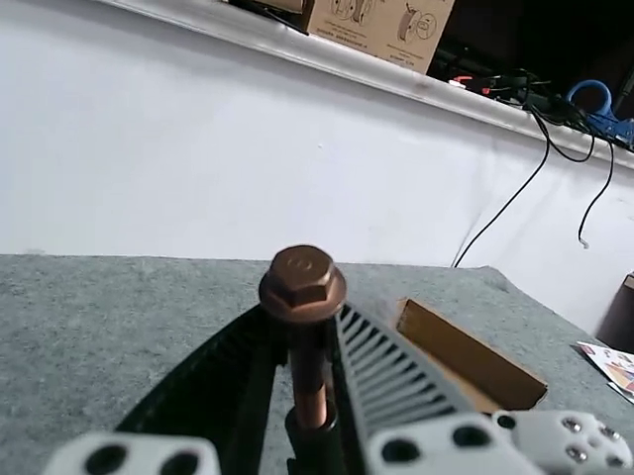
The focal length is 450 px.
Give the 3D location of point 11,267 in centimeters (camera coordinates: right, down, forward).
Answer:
(-24.1, 2.3, 35.3)

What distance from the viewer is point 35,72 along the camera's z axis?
1.204 feet

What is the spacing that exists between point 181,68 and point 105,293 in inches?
8.63

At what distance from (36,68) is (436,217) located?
1.883ft

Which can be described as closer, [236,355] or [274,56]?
[236,355]

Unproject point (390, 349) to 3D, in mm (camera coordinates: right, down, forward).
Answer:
(17, 25, 101)

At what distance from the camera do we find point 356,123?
1.859 ft

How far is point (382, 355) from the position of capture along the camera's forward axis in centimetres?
9.8

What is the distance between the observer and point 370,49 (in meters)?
0.552

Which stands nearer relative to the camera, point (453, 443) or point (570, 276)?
point (453, 443)

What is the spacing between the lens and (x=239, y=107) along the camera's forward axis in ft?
1.550

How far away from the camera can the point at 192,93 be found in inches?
17.34

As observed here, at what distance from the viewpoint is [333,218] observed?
2.027 feet

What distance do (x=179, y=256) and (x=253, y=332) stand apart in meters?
0.350

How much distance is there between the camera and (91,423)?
0.250 metres

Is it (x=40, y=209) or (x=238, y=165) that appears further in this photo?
(x=238, y=165)

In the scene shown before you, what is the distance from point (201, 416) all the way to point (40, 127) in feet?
1.298

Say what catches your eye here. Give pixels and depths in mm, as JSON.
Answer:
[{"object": "copper bolt", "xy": [302, 282], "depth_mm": 111}]
